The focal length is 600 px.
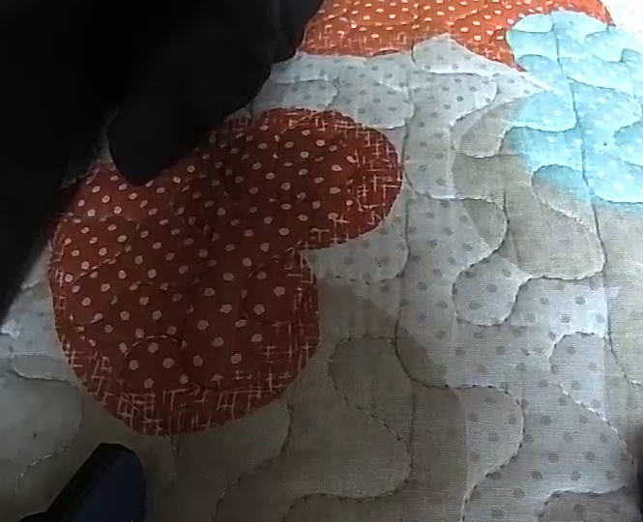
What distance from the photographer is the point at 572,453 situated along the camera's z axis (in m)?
0.099

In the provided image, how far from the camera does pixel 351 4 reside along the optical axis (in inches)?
7.72

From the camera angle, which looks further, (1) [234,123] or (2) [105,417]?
(1) [234,123]

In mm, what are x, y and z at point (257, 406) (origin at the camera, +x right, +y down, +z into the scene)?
(-12, 28, 112)

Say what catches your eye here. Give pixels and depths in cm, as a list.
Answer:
- bed (477, 373): 11.2 cm

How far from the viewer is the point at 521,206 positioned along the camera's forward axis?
13.5 centimetres

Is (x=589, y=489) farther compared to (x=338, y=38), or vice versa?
(x=338, y=38)

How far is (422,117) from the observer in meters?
0.155

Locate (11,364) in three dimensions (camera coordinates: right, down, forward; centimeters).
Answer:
(-7.2, 2.3, 12.3)

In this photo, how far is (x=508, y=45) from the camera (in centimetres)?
17.2

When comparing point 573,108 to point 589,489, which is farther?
point 573,108

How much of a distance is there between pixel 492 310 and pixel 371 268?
0.027 m

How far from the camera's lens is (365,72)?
16.9 centimetres

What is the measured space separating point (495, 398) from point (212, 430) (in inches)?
2.14

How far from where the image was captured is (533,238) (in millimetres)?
130

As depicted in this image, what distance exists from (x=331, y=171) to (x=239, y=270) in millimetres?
35

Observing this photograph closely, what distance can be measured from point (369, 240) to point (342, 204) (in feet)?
0.041

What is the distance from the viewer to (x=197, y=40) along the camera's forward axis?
14.1cm
